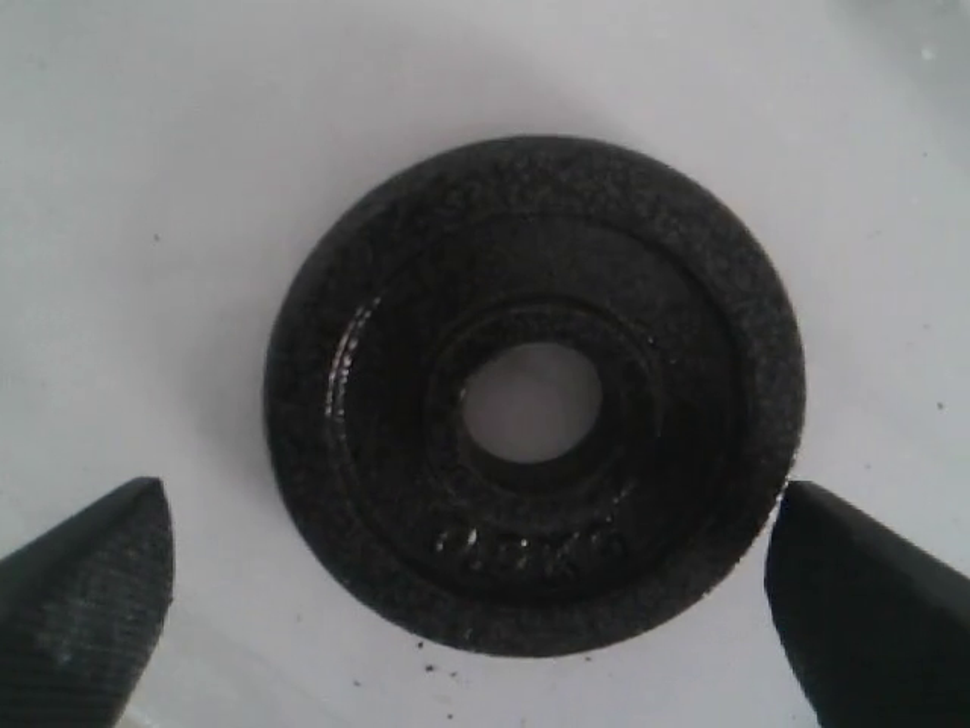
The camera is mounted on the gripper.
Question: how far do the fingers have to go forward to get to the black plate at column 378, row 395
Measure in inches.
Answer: Approximately 0.3 in.

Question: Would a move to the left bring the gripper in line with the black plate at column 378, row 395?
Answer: yes

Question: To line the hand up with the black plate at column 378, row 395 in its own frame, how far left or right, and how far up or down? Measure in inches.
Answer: Move the gripper 0.6 in to the left and 0.8 in up.

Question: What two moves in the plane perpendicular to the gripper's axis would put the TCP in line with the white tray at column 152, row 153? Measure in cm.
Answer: The sideways and vertical offset from the gripper's axis to the white tray at column 152, row 153 is 5.3 cm to the left and 5.6 cm up.

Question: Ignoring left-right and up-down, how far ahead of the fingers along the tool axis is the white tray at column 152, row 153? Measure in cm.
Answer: Approximately 2.4 cm.

